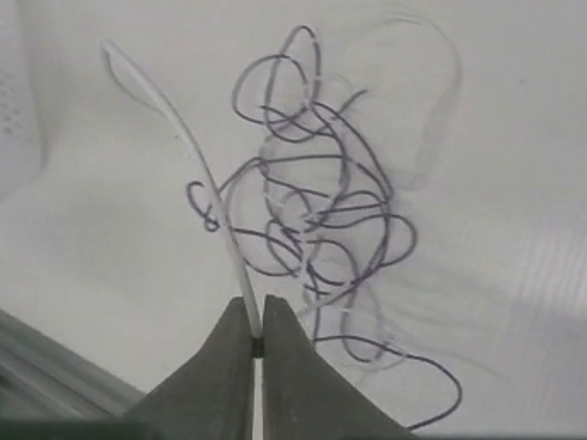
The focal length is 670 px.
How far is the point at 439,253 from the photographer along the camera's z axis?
14.83 inches

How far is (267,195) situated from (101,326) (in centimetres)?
16.8

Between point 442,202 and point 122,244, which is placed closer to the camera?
point 442,202

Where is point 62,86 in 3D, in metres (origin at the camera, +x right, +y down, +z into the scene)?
(-0.190, -0.110, 0.538)

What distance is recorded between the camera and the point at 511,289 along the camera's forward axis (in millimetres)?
357

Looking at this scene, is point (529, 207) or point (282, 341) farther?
point (529, 207)

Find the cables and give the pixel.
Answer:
(318,203)

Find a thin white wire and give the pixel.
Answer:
(205,173)

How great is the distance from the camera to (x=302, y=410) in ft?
0.272

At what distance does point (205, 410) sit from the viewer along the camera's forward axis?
82 mm

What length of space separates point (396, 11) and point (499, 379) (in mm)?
222

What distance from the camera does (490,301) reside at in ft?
1.183

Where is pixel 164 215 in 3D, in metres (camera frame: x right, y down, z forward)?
(-0.092, -0.003, 0.471)

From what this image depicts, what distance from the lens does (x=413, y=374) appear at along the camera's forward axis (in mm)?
375

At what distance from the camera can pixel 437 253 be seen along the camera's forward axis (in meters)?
0.377

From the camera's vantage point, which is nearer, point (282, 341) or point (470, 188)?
point (282, 341)

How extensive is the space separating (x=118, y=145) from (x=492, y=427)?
1.067 ft

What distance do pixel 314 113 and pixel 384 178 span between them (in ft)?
0.213

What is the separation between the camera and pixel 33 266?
0.531 meters
